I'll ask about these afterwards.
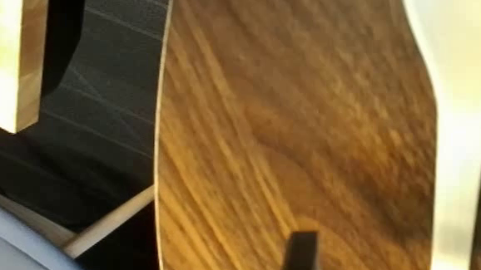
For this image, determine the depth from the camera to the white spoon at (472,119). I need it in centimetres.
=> 15.8 centimeters.
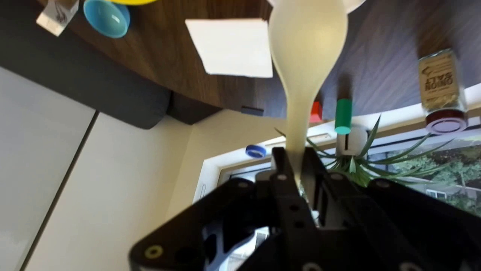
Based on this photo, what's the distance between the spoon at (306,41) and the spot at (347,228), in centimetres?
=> 9.6 centimeters.
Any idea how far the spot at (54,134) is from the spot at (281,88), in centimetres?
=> 141.0 centimeters.
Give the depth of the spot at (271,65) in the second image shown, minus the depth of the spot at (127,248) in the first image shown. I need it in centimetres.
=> -142.7 centimeters.
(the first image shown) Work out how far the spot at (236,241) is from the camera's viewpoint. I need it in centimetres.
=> 21.7 centimeters.
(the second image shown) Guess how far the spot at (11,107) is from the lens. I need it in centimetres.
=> 137.0 centimeters.
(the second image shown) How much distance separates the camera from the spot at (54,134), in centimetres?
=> 144.8 centimeters.
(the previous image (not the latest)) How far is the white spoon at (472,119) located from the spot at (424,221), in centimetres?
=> 3.8 centimeters.
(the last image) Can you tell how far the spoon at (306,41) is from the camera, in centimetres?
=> 14.6 centimeters.
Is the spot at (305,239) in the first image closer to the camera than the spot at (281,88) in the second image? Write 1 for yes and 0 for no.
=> 1
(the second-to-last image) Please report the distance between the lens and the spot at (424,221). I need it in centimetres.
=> 17.9 centimeters.
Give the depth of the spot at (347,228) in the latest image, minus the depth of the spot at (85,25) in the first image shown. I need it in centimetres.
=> -151.6 centimeters.
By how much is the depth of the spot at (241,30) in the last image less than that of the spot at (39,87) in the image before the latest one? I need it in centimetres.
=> 17.9 centimeters.
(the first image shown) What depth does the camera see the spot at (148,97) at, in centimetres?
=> 161.3 centimeters.
